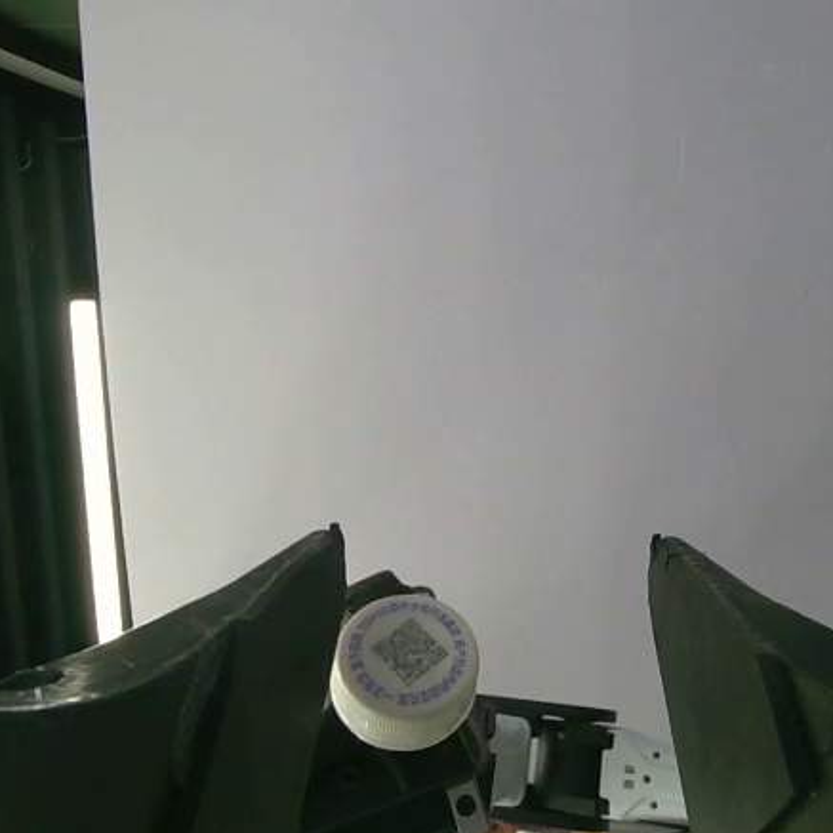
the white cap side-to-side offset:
Left 0.018 meters.
